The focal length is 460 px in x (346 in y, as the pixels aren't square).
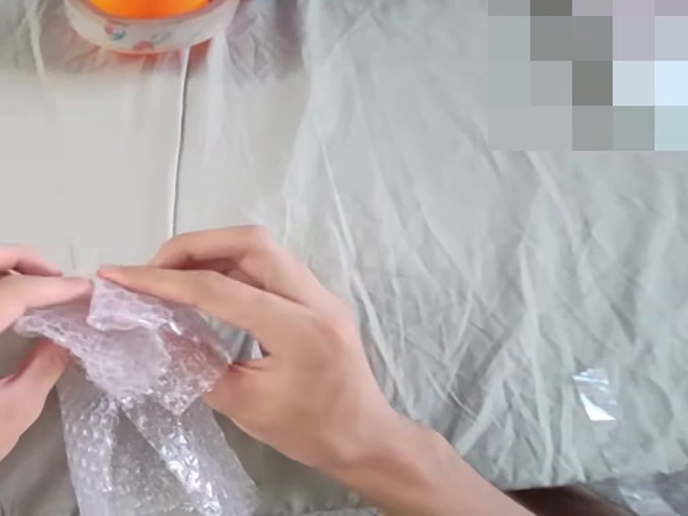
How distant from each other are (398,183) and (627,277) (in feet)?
0.473

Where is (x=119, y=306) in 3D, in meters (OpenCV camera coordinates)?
(-0.071, 0.021, 0.157)

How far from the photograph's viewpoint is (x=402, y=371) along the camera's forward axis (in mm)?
303

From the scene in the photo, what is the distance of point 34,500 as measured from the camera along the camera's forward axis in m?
0.177

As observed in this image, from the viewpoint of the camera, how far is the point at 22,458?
0.180 metres

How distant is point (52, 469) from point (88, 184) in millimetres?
211

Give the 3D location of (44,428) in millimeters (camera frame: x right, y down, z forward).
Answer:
(-130, 112, 189)

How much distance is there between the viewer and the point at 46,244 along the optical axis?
224 millimetres

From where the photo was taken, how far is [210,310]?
169mm

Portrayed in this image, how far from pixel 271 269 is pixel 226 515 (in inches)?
5.32

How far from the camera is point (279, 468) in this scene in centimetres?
24.7

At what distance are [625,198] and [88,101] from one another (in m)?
0.327

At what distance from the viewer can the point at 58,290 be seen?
0.491ft

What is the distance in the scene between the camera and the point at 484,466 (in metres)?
0.306

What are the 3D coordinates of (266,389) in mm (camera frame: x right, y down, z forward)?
(-22, 64, 181)

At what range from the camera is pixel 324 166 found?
0.321m
